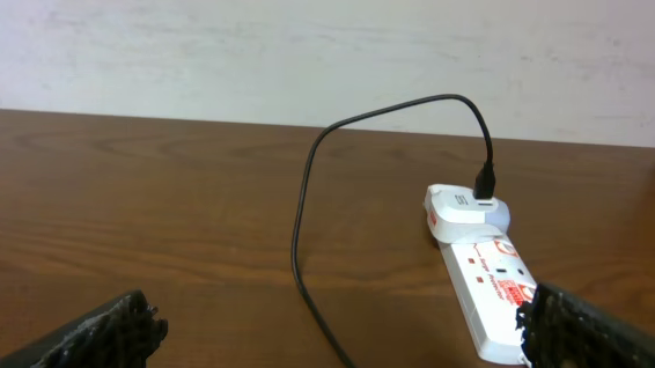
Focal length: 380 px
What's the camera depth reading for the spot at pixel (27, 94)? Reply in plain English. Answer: Maybe 599 millimetres.
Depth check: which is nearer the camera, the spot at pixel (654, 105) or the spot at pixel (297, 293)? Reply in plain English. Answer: The spot at pixel (297, 293), I think.
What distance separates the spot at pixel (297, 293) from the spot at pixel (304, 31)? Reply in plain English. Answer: The distance is about 390 millimetres.
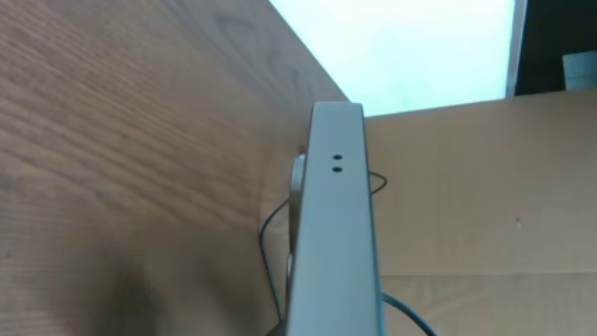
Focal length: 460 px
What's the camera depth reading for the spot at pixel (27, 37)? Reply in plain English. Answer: Maybe 327 millimetres.
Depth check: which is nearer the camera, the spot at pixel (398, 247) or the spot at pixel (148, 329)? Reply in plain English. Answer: The spot at pixel (148, 329), I think.
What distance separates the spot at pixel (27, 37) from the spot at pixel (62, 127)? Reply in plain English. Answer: The distance is about 63 millimetres.
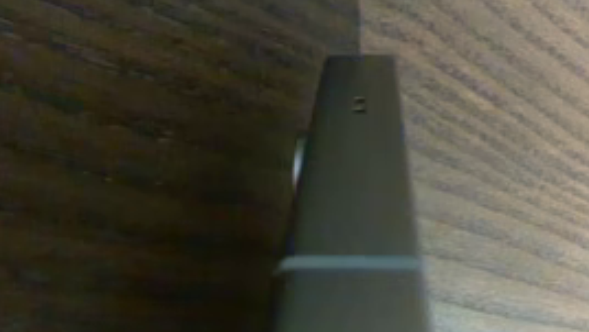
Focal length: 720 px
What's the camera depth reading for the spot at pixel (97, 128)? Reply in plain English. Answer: Maybe 78 millimetres.
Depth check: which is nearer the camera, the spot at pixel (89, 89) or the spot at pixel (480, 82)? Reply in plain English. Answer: The spot at pixel (89, 89), I think.
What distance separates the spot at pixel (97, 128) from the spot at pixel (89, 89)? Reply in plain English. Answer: The distance is about 4 millimetres.
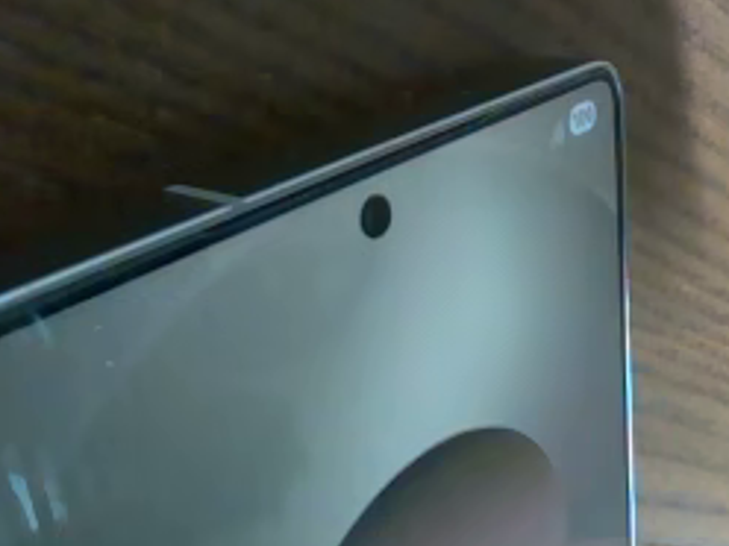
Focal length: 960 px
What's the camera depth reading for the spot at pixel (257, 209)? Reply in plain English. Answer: Maybe 79 millimetres.
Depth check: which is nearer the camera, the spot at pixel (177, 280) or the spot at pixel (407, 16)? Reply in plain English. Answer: The spot at pixel (177, 280), I think.
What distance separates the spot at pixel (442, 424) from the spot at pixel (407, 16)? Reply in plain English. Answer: The distance is about 40 millimetres.
